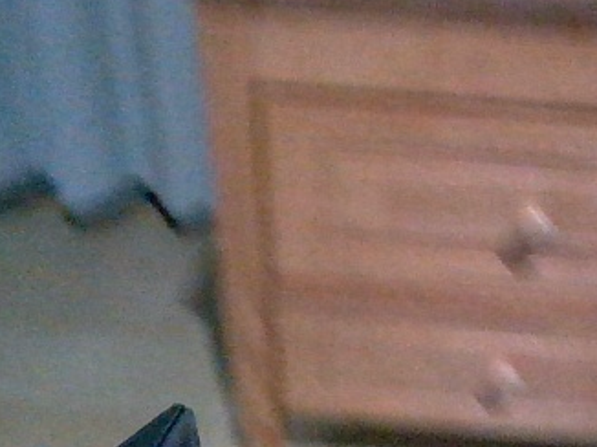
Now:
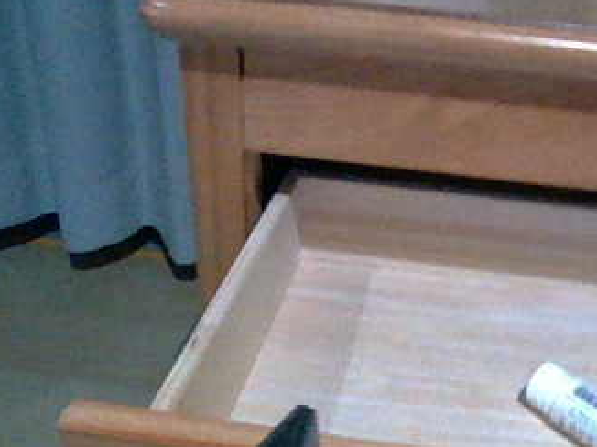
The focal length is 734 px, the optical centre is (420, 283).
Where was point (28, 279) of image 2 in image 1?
[25, 237]
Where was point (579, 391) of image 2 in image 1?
moved
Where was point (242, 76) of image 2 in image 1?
[248, 11]
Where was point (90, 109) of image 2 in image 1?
[78, 62]
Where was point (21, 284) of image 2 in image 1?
[18, 243]
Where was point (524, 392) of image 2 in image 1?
moved
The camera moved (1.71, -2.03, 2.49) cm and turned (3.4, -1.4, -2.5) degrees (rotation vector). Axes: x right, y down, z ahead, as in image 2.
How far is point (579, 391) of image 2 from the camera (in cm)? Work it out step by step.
In image 1: it moved, so can't triangulate
Depth by eye ≈ 37.8 cm
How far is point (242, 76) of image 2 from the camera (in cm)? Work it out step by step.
In image 1: (248, 11)
Lens distortion: small
Without the rotation = (248, 11) rotated by (-3.4, 1.4, 2.5) degrees = (281, 54)
Parallax in x = 281 - 242 = 39 px
Pixels from centre = 281 - 420 = -139 px
Depth = (focal length × move right - pixels from centre × move ahead) / parallax = (734 × 1.71 - (-139) × 2.49) / 39 = (1255.14 - (-346.11)) / 39 = 1601.25 / 39 = 41.1 cm
